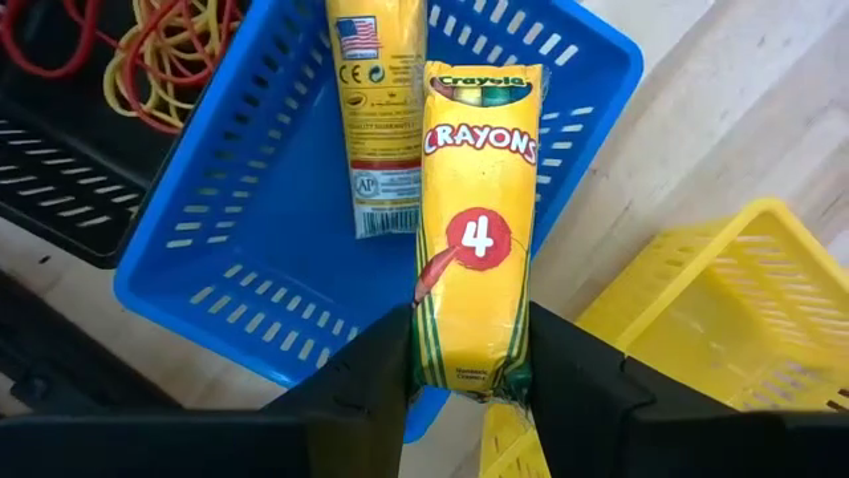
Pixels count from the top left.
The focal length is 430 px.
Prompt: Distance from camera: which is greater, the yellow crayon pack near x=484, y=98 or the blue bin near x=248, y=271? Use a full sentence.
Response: Between the blue bin near x=248, y=271 and the yellow crayon pack near x=484, y=98, the one that lies farther from the camera is the blue bin.

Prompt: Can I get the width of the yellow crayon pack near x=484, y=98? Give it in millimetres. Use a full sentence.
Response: The yellow crayon pack near x=484, y=98 is approximately 24 millimetres in width.

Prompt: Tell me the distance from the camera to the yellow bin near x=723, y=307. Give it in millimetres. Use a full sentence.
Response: The yellow bin near x=723, y=307 sits 204 millimetres from the camera.

